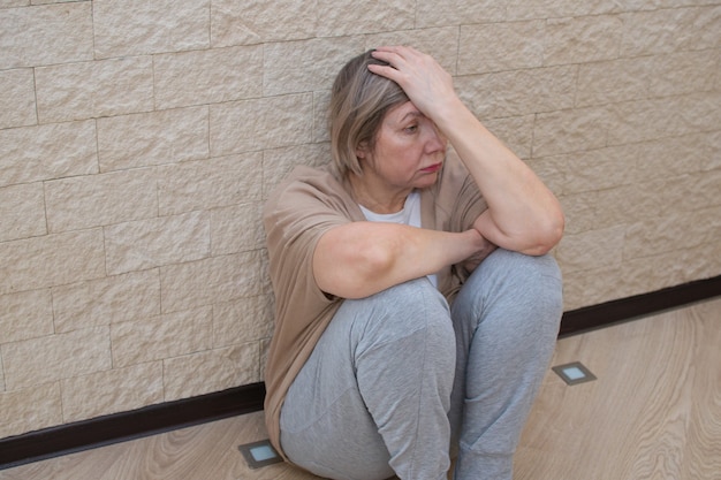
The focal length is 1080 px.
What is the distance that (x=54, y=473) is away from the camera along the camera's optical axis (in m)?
1.94

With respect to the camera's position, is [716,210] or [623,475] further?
[716,210]

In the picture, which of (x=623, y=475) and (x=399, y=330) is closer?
(x=399, y=330)

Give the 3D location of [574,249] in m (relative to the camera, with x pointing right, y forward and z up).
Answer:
(0.48, 2.42, -0.02)

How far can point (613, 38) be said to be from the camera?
224 centimetres

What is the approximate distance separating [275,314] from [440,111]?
1.60 ft

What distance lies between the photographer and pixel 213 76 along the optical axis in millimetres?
1846

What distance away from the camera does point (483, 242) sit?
6.16 ft

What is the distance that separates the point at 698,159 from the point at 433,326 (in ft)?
3.69

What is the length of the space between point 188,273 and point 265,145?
27 cm

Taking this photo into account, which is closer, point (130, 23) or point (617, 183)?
point (130, 23)

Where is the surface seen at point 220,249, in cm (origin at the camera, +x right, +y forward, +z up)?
(-26, 199, -2)

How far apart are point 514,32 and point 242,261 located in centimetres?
69

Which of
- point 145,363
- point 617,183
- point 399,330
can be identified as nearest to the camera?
point 399,330

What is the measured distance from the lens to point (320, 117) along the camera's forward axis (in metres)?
1.98

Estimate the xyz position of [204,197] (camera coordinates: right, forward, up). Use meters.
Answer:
(-0.28, 1.93, 0.08)

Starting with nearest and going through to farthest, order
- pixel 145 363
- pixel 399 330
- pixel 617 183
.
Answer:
pixel 399 330
pixel 145 363
pixel 617 183

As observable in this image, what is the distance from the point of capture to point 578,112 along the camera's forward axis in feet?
7.46

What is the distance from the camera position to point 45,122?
1733 millimetres

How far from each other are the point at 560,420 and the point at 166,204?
92 cm

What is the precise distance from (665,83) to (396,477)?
105cm

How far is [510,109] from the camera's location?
7.13 feet

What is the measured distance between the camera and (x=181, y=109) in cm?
184
